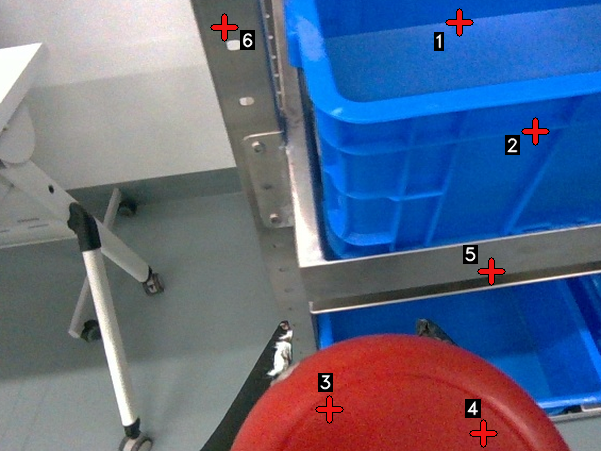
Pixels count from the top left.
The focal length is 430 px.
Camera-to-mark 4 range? 0.066 m.
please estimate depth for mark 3 0.071 m.
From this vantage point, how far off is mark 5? 0.369 m.
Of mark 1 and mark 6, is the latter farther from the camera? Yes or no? No.
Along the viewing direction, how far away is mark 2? 0.247 m.
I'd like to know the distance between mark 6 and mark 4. 0.336 m.
